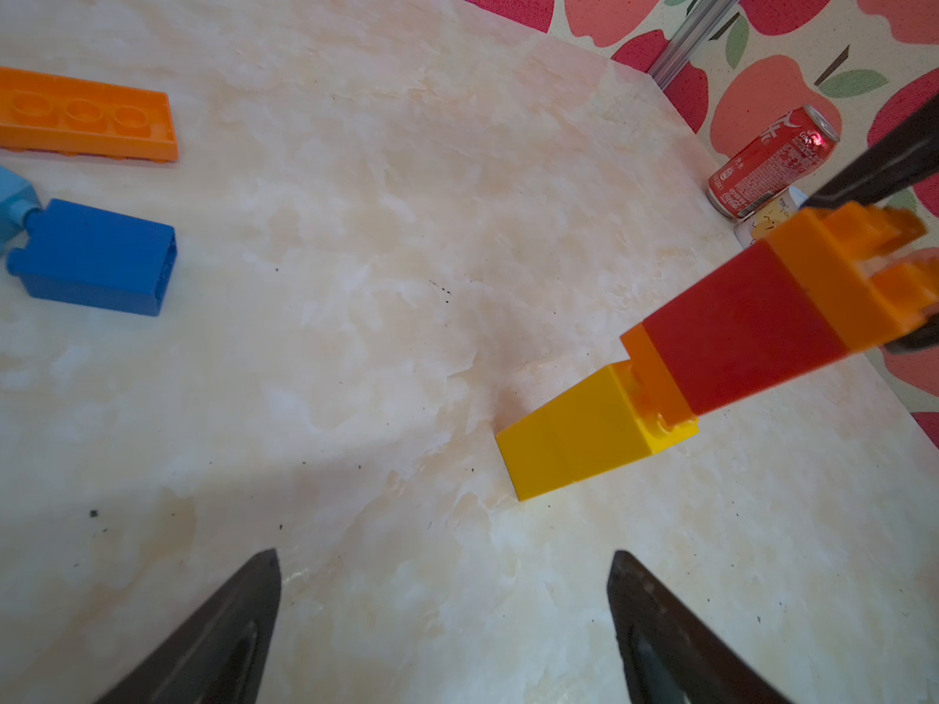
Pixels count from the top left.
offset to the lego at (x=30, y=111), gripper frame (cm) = left 17.0, then up 9.5, then forward 12.3
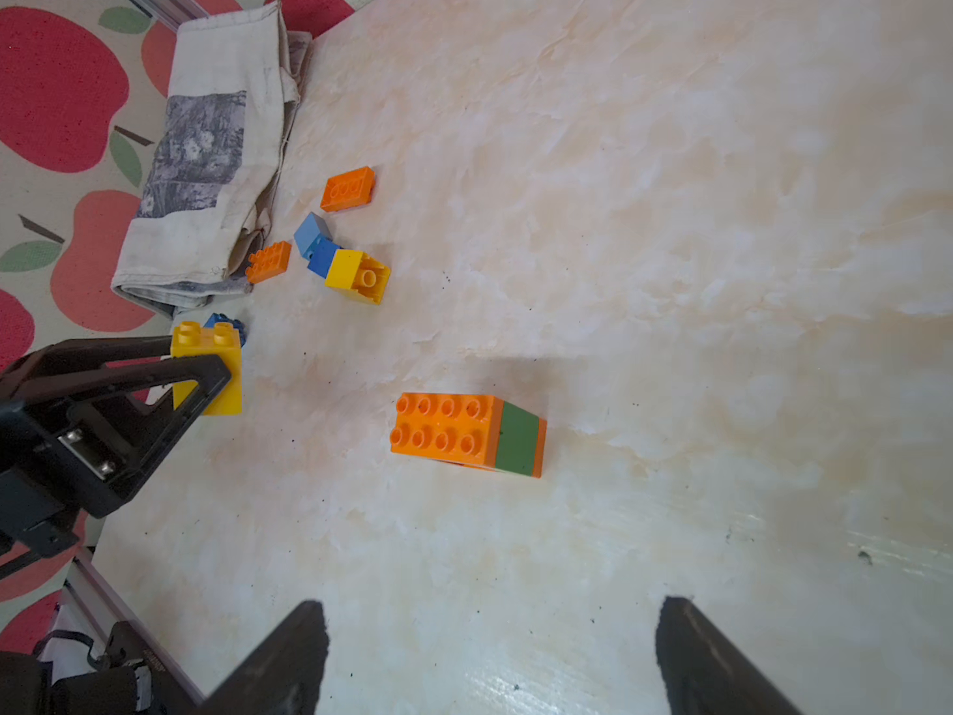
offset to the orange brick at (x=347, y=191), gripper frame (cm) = left 14.2, then up 4.9, then forward 39.8
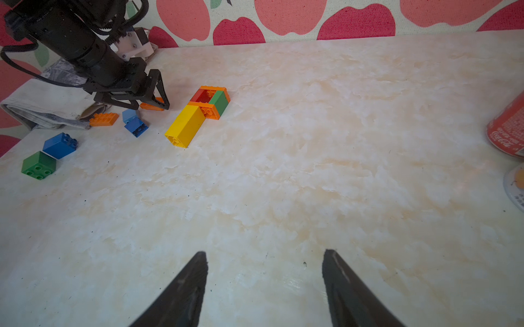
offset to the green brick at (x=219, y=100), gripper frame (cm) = left 9.4, then up 1.9, then forward 32.4
